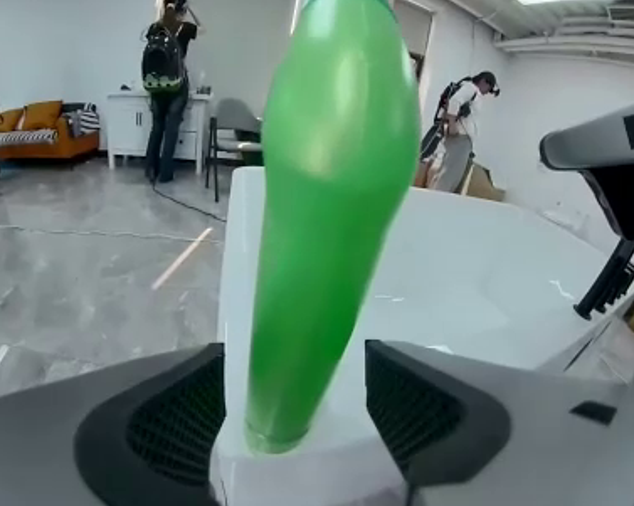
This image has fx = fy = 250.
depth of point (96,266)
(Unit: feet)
That's 3.0 feet.
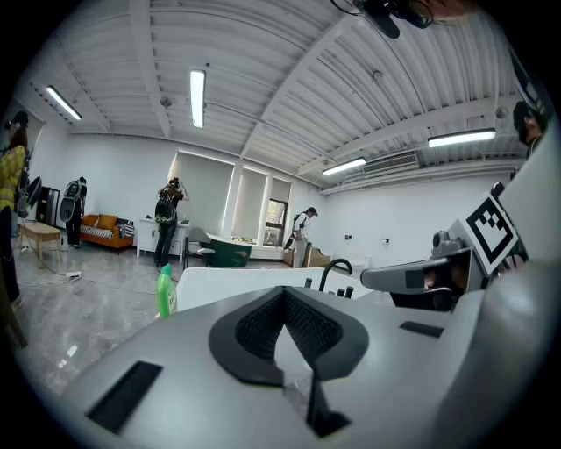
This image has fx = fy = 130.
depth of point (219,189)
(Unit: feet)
That's 10.1 feet.
